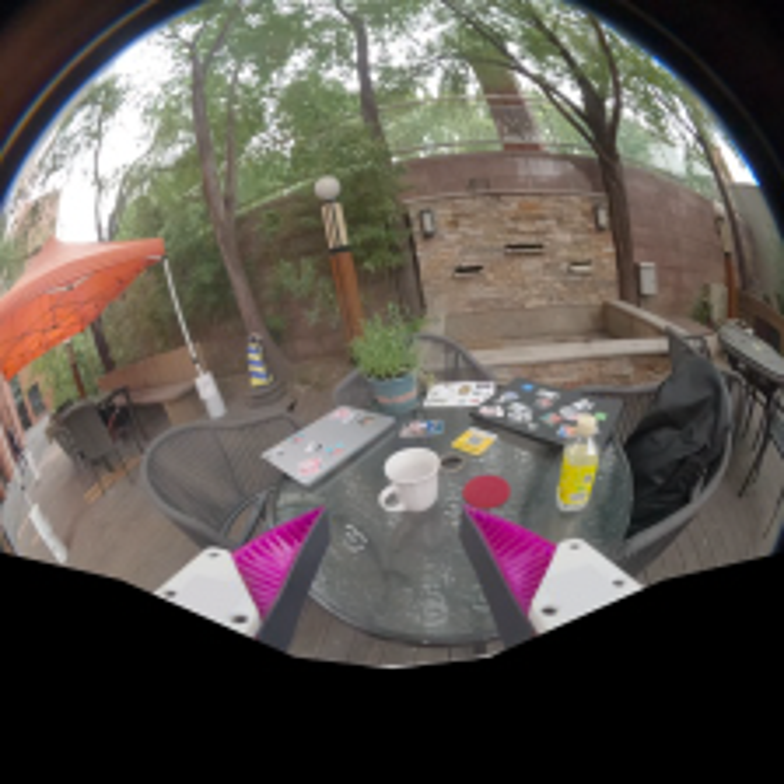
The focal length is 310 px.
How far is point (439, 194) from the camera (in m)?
2.890
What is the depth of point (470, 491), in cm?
54.7
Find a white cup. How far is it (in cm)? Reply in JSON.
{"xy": [411, 491], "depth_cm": 48.7}
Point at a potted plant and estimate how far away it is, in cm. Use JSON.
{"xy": [386, 351], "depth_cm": 83.4}
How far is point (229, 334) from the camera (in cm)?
332.6
